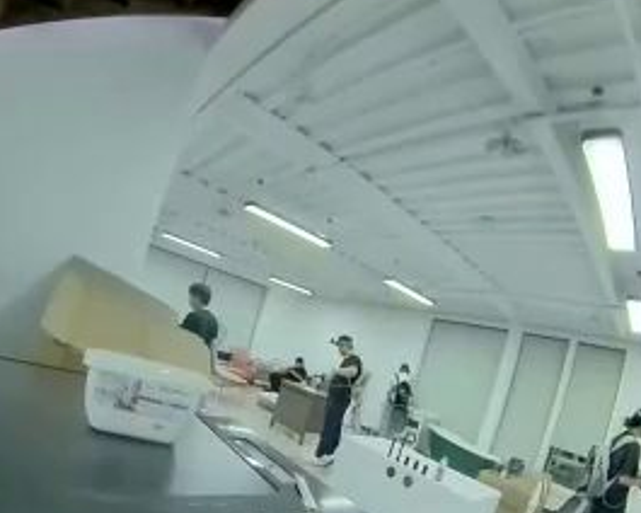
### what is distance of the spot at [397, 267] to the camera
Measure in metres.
4.975 metres

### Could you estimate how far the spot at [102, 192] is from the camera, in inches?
59.6 inches

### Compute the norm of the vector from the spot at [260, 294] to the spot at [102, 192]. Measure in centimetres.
442.7 centimetres

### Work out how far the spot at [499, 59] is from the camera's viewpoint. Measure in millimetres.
1502 millimetres

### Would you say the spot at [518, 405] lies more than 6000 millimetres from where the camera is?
No

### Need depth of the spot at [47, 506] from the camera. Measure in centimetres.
18.5 centimetres

